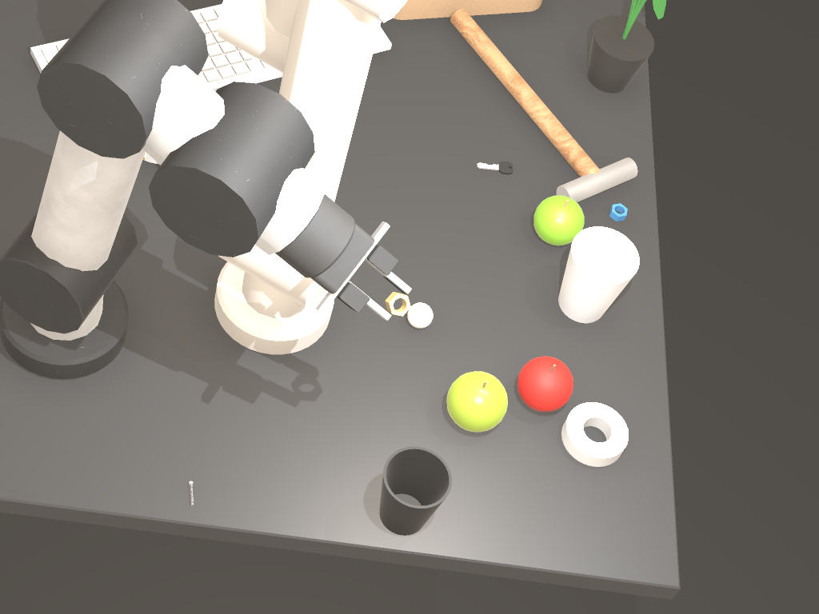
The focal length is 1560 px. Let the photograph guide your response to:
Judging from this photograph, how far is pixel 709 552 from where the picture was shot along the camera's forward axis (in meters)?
2.79

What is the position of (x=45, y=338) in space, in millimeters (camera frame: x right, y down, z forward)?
(-379, 33, 1629)

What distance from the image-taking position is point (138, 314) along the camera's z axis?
1.71 m

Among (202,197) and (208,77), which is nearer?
(202,197)

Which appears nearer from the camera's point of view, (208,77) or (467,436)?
(467,436)

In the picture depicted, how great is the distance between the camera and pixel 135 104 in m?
1.27

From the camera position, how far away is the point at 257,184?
1.28 meters

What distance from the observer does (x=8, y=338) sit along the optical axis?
1.62 metres

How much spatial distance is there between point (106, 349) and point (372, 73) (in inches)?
21.98

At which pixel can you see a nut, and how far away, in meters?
[620, 209], 1.930 meters

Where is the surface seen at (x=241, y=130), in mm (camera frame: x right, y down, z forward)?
(-139, -146, 1296)

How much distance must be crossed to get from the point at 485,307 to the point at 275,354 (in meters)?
0.26

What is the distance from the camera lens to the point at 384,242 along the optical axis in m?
1.83

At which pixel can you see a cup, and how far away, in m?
[414,487], 1.630 m

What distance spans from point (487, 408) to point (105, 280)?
0.42 m

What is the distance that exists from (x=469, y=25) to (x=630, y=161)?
0.930 feet

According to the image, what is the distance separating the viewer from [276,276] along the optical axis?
1.62m

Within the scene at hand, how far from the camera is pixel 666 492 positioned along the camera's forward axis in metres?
1.71
